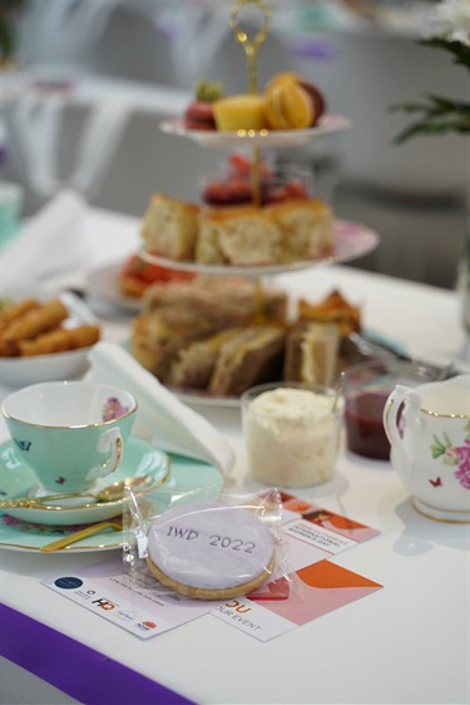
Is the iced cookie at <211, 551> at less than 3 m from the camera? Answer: Yes.
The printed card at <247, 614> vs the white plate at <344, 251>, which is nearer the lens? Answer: The nearer one is the printed card.
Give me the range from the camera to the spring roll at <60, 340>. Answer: Depth: 1.44 m.
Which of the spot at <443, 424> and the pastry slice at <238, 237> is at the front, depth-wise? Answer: The spot at <443, 424> sits closer.
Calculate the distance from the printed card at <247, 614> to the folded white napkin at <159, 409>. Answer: Estimated: 0.24 m.
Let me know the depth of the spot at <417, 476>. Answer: It's 1.20 m away.
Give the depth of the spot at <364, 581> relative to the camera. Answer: It's 1.14 m away.
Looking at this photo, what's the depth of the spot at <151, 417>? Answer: I'd say 1.29 m.
